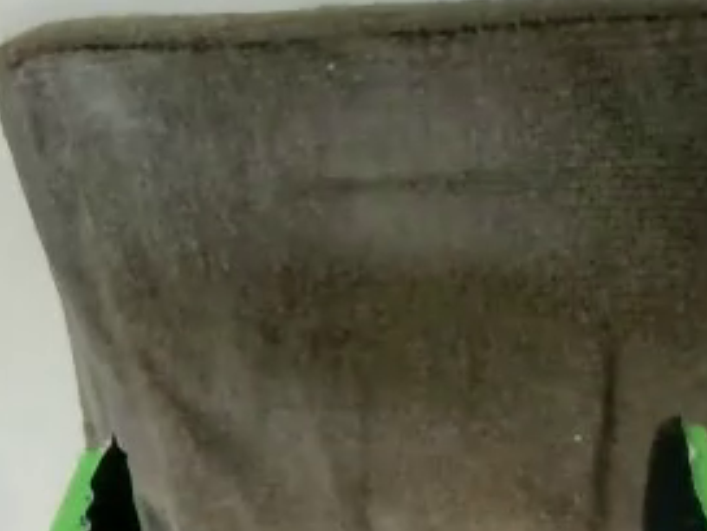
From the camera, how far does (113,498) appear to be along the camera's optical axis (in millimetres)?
124

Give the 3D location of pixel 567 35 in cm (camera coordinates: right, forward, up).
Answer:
(3.7, 15.3, 3.8)

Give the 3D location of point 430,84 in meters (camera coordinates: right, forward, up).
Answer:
(0.014, 0.163, 0.031)

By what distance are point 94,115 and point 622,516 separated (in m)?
0.135

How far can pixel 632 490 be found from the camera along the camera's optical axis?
0.181 m

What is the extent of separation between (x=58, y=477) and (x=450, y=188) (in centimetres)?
14.5

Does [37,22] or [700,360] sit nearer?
[700,360]

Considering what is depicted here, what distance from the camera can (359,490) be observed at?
203 mm

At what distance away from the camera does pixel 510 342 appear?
0.179m

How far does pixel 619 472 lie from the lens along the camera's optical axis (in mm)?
181

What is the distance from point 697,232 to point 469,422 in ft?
0.194

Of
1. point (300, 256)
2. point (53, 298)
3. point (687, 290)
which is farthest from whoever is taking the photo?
point (53, 298)

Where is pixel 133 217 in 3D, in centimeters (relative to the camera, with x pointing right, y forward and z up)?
(-4.6, 19.4, 1.0)

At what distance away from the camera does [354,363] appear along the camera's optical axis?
0.193 m

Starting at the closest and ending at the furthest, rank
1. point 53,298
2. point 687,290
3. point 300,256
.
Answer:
point 687,290 → point 300,256 → point 53,298

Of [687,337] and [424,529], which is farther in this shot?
[424,529]

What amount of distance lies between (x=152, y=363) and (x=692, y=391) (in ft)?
0.376

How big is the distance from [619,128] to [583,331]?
0.039 m

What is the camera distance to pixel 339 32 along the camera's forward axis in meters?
0.166

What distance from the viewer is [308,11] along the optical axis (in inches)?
6.79

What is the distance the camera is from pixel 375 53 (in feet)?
0.535

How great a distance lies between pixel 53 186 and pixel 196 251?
3.5 centimetres

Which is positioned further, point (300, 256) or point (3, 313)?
point (3, 313)
